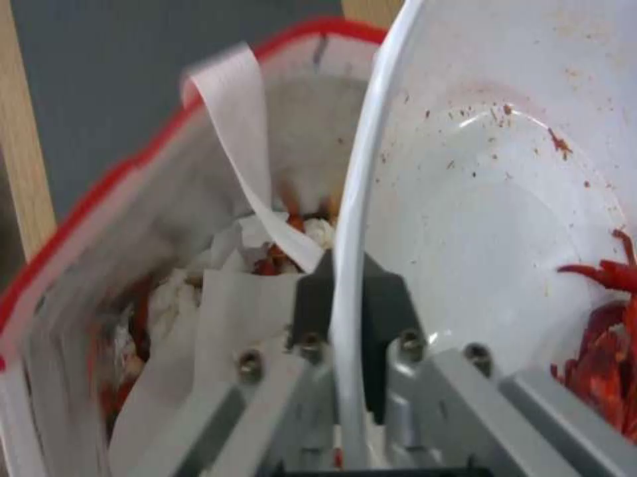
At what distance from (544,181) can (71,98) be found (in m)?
0.445

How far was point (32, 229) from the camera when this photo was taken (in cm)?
32.4

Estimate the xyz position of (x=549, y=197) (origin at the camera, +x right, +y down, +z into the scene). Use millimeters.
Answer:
(135, -18, 186)

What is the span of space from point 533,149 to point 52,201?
0.430 meters

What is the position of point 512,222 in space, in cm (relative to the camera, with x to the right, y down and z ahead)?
(11.3, -0.7, 18.7)

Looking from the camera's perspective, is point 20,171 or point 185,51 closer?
point 20,171

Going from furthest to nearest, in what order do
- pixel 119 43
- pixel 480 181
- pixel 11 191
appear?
1. pixel 119 43
2. pixel 11 191
3. pixel 480 181

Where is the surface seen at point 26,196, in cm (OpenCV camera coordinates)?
(-30.0, -3.3, 32.7)

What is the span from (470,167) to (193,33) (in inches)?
14.54

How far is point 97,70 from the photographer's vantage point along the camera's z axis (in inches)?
14.19

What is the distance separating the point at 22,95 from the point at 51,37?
5.7 centimetres

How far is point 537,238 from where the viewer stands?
186mm

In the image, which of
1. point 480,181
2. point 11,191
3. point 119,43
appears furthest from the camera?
point 119,43

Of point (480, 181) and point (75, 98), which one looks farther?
point (75, 98)

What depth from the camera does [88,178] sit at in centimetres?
34.7

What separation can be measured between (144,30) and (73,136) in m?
0.125

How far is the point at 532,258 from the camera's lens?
0.609ft

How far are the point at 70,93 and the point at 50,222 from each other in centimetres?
11.0

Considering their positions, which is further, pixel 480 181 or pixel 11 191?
pixel 11 191

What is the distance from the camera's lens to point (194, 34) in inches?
15.91

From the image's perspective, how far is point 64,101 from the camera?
34.6cm

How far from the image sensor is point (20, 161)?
0.328 metres

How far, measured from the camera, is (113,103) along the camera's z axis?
36.3 centimetres
